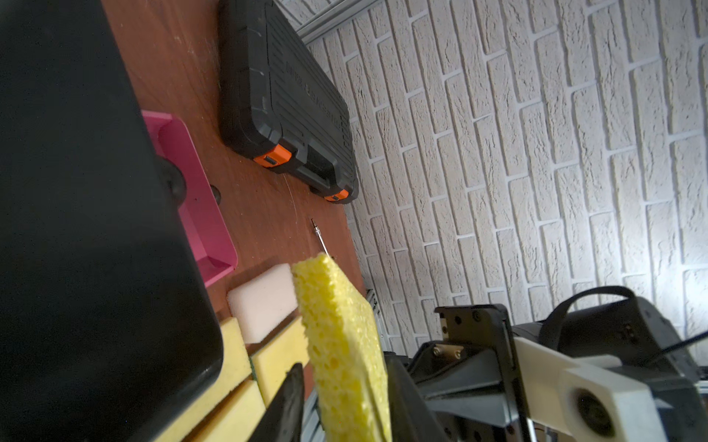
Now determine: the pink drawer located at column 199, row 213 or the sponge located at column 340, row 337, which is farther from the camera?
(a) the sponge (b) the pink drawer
b
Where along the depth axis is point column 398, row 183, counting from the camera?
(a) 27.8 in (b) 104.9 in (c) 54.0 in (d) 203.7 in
a
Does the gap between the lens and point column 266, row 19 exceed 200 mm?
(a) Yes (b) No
a
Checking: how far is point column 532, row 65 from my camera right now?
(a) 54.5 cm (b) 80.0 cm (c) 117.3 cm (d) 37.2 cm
a
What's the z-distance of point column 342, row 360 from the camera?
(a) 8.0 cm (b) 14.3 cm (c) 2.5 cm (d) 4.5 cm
a
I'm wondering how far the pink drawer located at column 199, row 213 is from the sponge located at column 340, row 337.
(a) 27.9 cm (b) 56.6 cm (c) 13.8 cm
a
